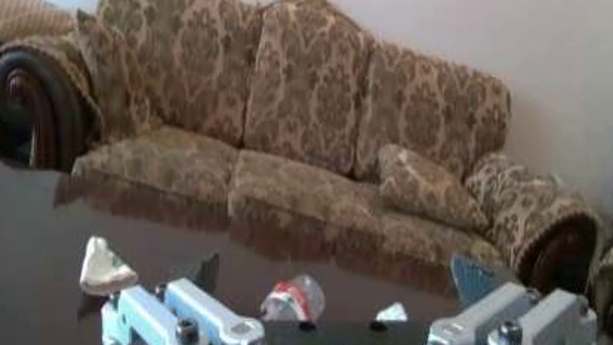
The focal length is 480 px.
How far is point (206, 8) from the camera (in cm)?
228.3
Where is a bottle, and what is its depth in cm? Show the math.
Location: (296, 299)
Opposite edges: (267, 297), (325, 298)
Size in the image = √((325 − 267)² + (298 − 297)²) = 58 px
Actual size ≈ 11.0 cm
Depth = focal length × actual size / size in the image = 480 × 11.0 / 58 = 91.0 cm
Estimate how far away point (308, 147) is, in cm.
229.6
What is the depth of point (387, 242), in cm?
173.8
